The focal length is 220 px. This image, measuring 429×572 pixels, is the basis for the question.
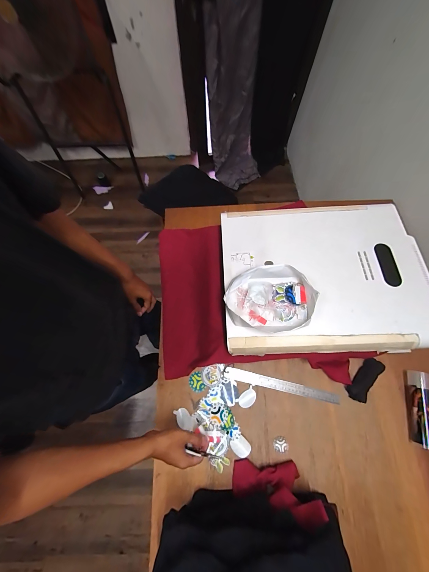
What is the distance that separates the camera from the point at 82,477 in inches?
14.01

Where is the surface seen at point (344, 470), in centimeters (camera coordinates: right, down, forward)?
(32.9, 46.5, 54.9)

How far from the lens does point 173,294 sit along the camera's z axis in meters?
0.731

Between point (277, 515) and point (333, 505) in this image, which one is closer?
point (277, 515)

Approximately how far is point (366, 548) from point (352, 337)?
487 mm

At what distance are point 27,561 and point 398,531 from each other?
1.660m

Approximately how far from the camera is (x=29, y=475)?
32.5 centimetres

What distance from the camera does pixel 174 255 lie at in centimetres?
77.0

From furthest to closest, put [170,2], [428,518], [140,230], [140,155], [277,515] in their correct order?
[140,155], [140,230], [170,2], [428,518], [277,515]

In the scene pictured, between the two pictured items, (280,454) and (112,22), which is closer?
(280,454)

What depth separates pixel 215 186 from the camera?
1259 millimetres

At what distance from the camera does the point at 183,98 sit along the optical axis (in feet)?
5.137

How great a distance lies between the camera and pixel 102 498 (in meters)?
1.158

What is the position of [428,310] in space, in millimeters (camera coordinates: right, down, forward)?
(511, 58, 519)

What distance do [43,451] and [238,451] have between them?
0.431 metres

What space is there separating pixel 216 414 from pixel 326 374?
13.20 inches

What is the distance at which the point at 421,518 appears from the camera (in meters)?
0.514

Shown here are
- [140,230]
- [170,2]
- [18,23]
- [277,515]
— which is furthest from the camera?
[140,230]

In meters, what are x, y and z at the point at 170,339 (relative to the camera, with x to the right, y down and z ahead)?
(-0.141, 0.171, 0.697)

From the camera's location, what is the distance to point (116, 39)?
1.317 metres

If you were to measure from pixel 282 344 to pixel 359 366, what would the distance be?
0.993ft

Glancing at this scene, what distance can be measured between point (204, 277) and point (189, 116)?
1.601m

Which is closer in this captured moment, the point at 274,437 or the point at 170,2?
the point at 274,437
